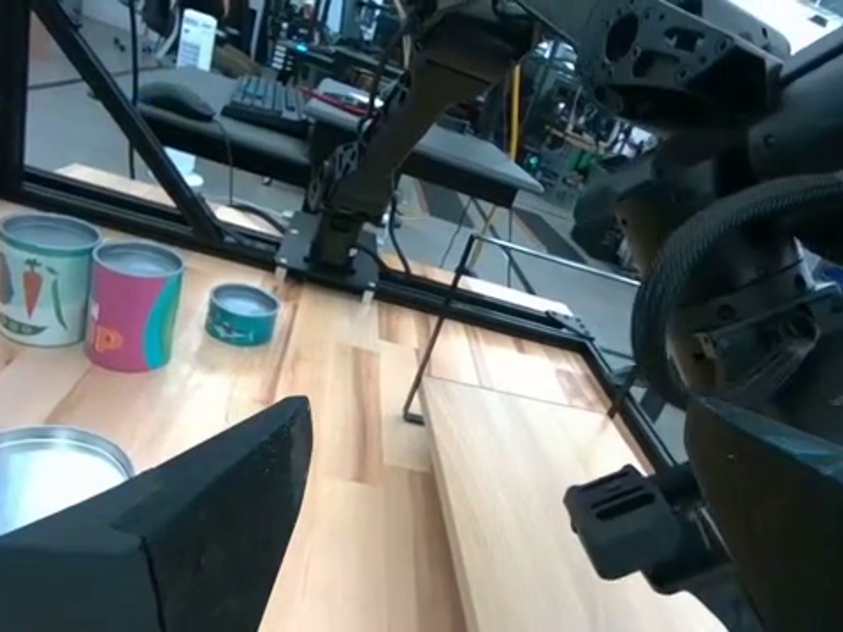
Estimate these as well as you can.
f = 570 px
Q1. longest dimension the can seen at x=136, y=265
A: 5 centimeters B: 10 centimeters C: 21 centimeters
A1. B

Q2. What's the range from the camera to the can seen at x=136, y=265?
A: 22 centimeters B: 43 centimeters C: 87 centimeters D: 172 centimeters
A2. B

